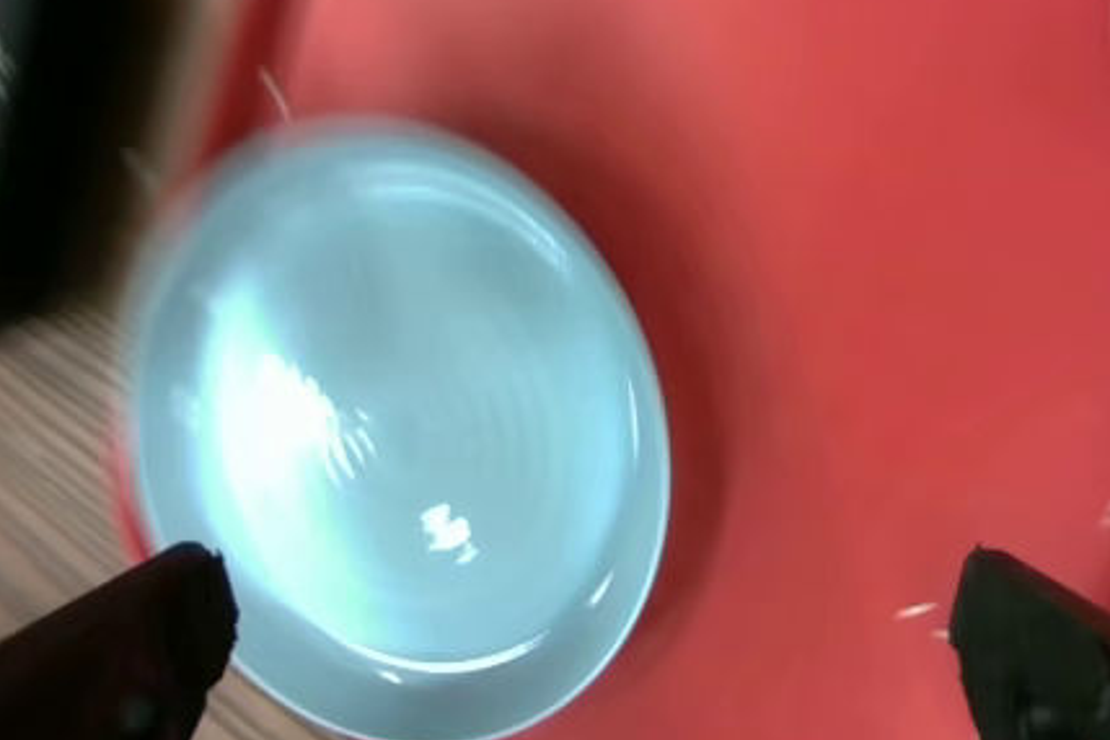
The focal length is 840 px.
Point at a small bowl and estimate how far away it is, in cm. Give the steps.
Position in the image: (397, 423)
Opposite edges: (219, 171), (577, 692)
Size in the image = √((577 - 219)² + (692 - 171)²) = 632 px
Real size ≈ 18.5 cm
Depth = focal length × real size / size in the image = 840 × 18.5 / 632 = 24.6 cm
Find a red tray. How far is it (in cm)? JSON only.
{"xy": [1012, 309], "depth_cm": 20.4}
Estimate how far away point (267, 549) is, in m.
0.283
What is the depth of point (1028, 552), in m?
0.207
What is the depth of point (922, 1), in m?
0.206
